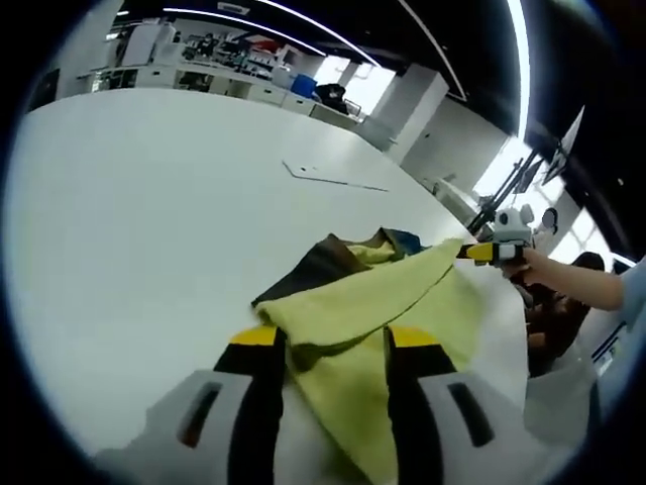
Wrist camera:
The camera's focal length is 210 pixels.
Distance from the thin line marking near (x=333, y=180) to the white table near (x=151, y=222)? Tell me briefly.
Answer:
roughly 318 millimeters
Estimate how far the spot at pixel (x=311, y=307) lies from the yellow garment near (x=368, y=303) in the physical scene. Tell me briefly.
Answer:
About 58 millimeters, straight-line.
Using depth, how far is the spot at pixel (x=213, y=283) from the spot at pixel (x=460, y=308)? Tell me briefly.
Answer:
approx 318 millimeters
